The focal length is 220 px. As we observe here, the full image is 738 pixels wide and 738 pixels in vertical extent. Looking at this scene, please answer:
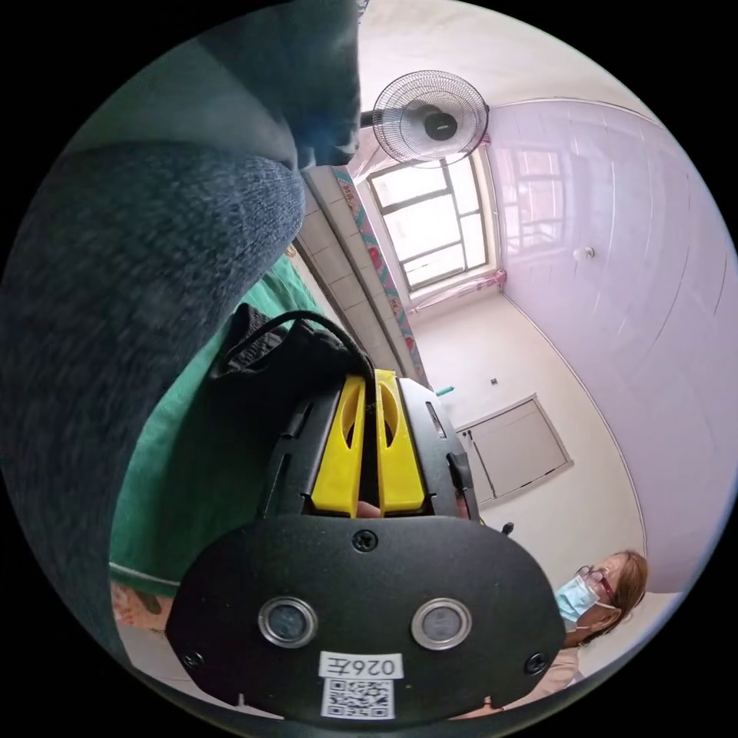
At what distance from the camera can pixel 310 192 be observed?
1.19 metres

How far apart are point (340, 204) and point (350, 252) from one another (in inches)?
15.94

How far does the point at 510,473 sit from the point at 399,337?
118.88 inches

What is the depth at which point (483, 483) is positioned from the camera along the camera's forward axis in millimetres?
3177

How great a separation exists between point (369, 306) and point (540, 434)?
366.1cm

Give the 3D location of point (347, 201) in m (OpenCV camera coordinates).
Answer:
(-0.175, -1.273, 1.280)

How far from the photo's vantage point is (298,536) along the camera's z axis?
1.82 inches

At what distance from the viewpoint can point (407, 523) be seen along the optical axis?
51 millimetres

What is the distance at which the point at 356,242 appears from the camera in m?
1.54

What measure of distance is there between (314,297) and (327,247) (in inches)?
30.52

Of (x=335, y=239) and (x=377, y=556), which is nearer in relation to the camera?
(x=377, y=556)

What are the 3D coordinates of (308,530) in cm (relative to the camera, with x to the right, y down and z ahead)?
(-1.7, 4.1, 4.8)

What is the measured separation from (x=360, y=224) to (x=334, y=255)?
1.090 ft

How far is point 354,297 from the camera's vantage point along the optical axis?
1926 millimetres

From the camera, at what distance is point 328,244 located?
1.52 m

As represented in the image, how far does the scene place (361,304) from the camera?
6.585 ft

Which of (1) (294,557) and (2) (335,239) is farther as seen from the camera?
(2) (335,239)

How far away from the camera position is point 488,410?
377.9 centimetres

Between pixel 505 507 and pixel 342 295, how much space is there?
3.93 meters

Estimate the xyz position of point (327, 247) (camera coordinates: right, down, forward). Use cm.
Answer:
(-35.1, -102.3, 153.7)
